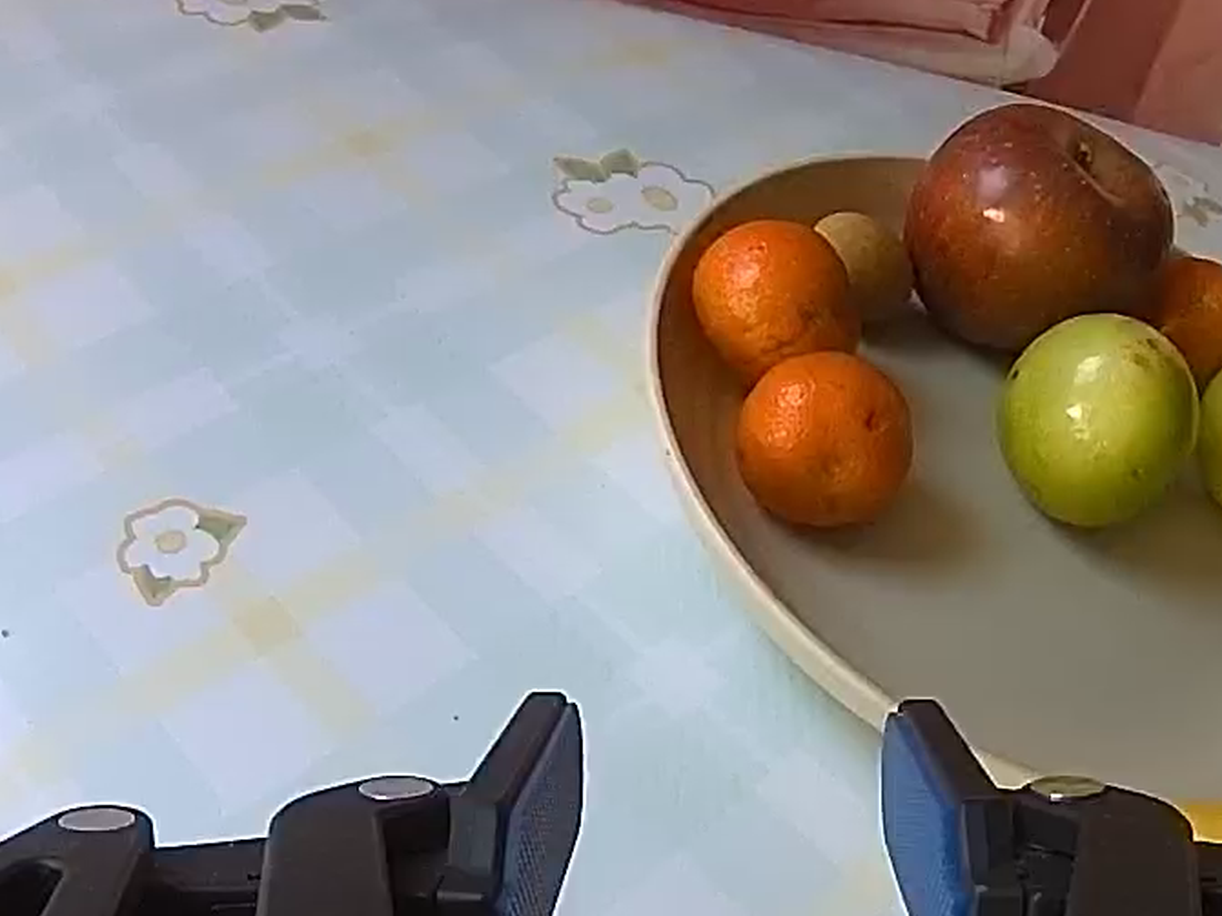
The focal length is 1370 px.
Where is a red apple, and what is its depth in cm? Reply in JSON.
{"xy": [1028, 221], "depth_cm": 30.6}
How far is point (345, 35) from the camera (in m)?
0.377
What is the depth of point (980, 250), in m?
0.313
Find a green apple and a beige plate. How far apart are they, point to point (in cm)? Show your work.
Green apple: at (1099, 401), depth ≈ 27.9 cm
Beige plate: at (1190, 656), depth ≈ 28.8 cm
Offset across the image ≈ 6.2 cm
Depth offset = 28.8 − 27.9 = 0.9 cm
Total distance = √(offset across the image² + depth offset²) = √(6.2² + 0.9²) = 6.3 cm
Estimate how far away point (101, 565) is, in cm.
23.4
